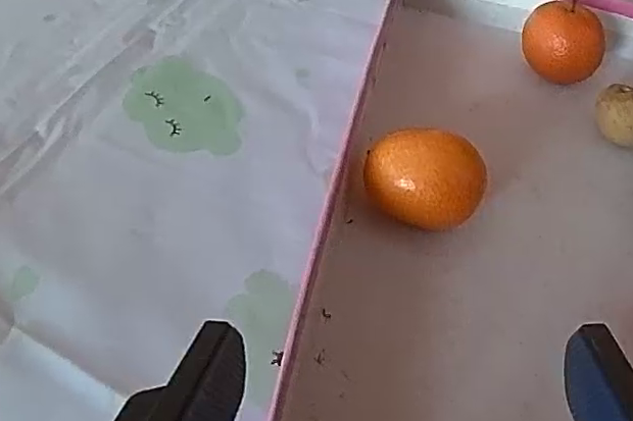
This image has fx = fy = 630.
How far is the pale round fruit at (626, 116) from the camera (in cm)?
27.0
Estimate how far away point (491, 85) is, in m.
0.281
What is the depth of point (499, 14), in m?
0.314
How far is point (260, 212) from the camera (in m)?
0.219
